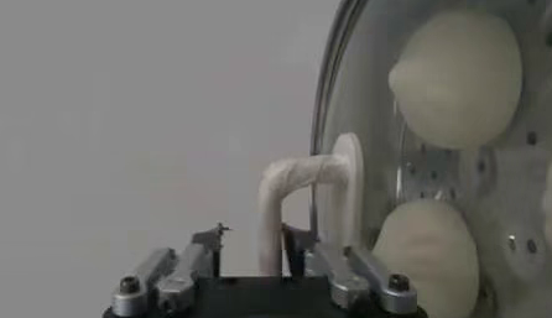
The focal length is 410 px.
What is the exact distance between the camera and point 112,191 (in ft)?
1.550

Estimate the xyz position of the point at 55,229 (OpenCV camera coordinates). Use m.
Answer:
(-0.260, 0.084, 0.456)

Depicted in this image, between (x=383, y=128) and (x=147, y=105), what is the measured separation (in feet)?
0.956

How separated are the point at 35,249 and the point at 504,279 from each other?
0.459 meters

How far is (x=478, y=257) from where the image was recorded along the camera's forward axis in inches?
9.61

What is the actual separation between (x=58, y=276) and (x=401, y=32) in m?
0.443

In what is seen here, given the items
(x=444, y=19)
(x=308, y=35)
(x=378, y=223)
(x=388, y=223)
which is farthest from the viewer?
(x=308, y=35)

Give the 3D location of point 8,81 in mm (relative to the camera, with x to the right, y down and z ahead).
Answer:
(-318, -92, 446)

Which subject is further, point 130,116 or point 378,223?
point 130,116

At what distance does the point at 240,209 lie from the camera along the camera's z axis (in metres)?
0.505

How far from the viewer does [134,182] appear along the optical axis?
47.9 cm

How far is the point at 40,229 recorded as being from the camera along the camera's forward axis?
1.484 ft

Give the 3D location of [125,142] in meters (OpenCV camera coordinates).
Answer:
(-0.183, -0.019, 0.477)

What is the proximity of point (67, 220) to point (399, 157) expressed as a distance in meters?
0.373

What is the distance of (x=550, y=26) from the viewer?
20.6cm

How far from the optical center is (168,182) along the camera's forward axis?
1.600 feet

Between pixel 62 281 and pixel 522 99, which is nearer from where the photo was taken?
pixel 522 99

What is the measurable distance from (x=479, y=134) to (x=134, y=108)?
384mm

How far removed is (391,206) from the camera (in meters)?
0.335

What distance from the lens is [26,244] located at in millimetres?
448

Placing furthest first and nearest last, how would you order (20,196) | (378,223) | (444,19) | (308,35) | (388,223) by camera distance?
(308,35) → (20,196) → (378,223) → (388,223) → (444,19)

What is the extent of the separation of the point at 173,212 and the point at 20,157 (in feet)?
0.630
